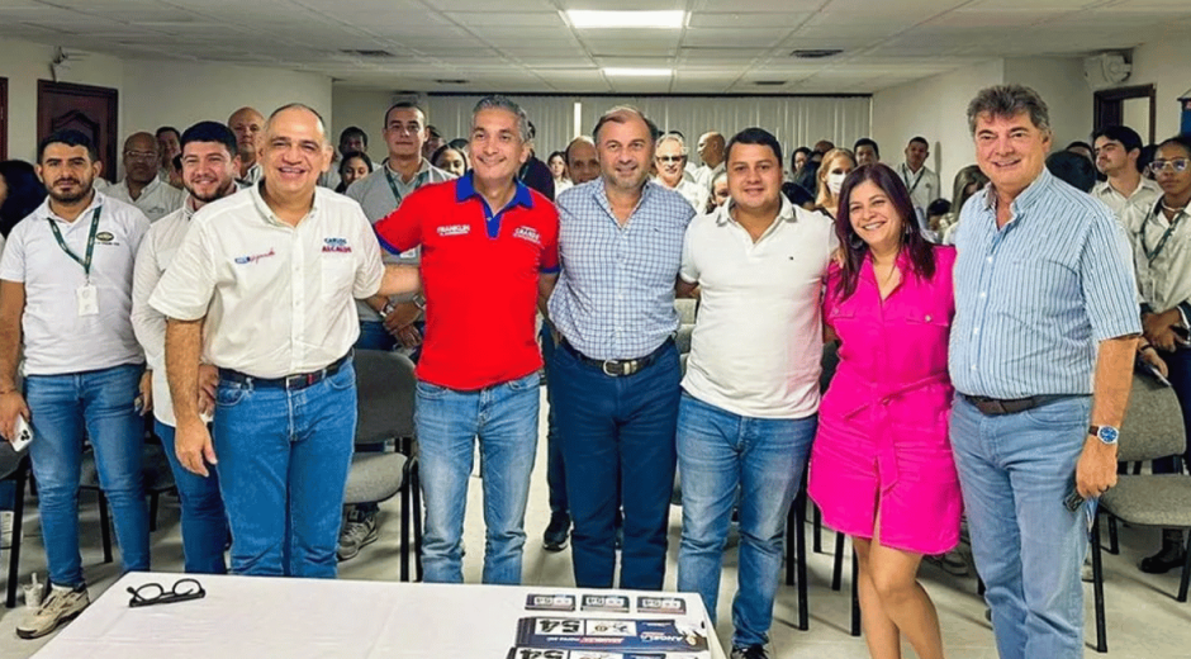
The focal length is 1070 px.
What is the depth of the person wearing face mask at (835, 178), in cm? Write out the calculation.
Opposite edges: (845, 148), (819, 209)
Physical size: about 28.4 cm
Size in the image = sqrt((845 - 819)^2 + (209 - 148)^2) = 66 px
Depth = focal length * physical size / size in the image = 1070 * 28.4 / 66 = 460.4 cm
